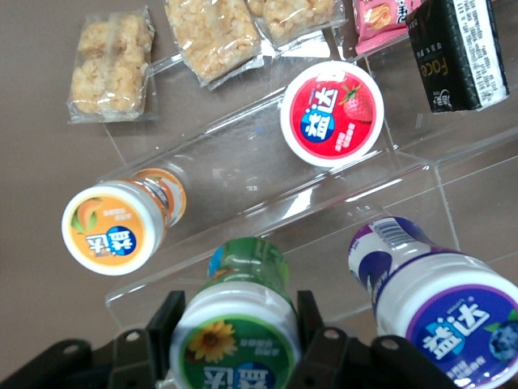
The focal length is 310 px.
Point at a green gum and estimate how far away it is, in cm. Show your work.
Pixel: (236, 328)
Edges: (184, 313), (295, 313)
Apparent span = 295 − 184 = 111 px
Physical span ≈ 4.5 cm
Distance from the camera = focal length × physical span / apparent span = 310 × 4.5 / 111 = 12.6 cm
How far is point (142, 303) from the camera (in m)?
0.37
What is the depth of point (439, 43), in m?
0.19
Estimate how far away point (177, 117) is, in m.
0.33
